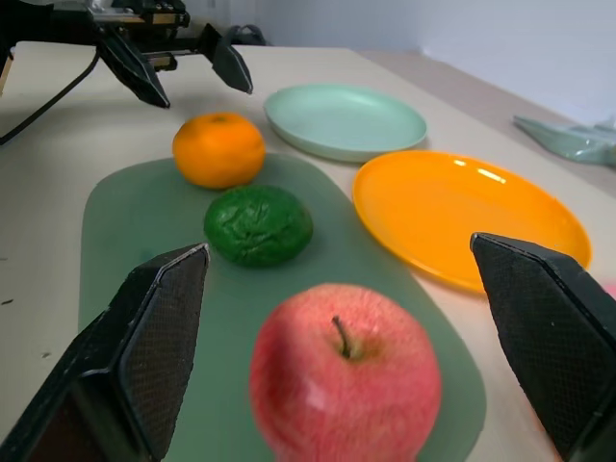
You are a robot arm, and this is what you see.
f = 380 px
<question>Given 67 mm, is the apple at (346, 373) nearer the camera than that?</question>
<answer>No.</answer>
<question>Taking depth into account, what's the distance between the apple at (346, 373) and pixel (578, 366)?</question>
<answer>78 mm.</answer>
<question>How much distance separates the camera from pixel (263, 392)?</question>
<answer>136 mm.</answer>
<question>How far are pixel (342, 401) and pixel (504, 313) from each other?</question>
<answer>62 mm.</answer>
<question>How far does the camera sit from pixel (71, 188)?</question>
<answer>311 mm.</answer>
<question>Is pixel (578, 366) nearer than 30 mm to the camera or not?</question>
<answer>No.</answer>
